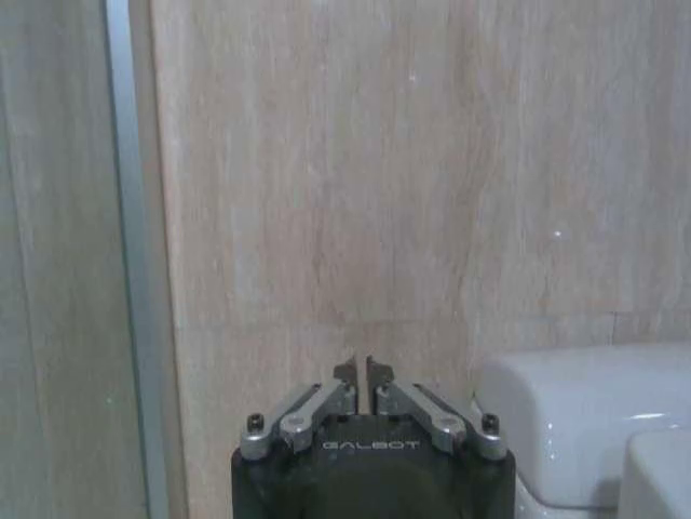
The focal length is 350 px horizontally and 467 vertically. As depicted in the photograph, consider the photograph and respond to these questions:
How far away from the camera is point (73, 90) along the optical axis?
37.0cm

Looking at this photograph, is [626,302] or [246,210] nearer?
[246,210]

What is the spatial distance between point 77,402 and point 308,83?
1.247ft

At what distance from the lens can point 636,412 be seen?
0.286 m

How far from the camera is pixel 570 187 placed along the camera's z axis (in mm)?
443

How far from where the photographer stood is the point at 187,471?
1.498 ft

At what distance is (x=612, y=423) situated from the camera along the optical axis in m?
0.281

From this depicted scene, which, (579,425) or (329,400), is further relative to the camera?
(579,425)

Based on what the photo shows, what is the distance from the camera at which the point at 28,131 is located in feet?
1.213

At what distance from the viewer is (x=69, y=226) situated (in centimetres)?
38.2

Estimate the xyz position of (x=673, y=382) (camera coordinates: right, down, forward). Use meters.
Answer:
(0.293, 0.076, 0.315)

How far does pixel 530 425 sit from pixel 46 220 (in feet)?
1.702

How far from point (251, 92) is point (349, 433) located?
0.362 m

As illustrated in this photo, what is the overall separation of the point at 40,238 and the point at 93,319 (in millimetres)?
86

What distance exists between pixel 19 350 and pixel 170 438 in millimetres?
175

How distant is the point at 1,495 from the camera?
38.2cm

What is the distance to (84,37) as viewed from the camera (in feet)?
1.200

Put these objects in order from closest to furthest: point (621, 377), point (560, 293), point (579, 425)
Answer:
point (579, 425)
point (621, 377)
point (560, 293)

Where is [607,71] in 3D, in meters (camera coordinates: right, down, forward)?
(0.319, -0.184, 0.429)

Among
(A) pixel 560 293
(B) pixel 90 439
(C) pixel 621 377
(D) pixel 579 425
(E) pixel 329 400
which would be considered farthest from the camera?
(A) pixel 560 293

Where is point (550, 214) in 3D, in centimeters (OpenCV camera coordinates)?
(25.6, -5.3, 44.5)

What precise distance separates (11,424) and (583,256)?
690 millimetres
